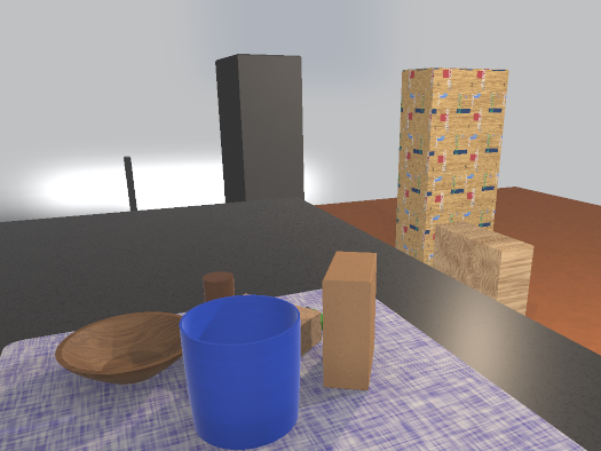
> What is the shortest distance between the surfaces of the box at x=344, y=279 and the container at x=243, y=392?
25 millimetres
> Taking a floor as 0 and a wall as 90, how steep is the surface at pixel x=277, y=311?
89 degrees
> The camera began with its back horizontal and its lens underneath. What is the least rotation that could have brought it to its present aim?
76 degrees
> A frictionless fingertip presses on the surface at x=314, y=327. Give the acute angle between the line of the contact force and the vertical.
90 degrees
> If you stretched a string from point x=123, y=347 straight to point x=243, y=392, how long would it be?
185 millimetres
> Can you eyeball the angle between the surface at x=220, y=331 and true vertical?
2 degrees
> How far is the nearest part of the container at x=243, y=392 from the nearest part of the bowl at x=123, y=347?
31 millimetres
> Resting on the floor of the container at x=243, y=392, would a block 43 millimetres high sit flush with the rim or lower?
yes
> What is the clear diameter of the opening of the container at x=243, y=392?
76 millimetres
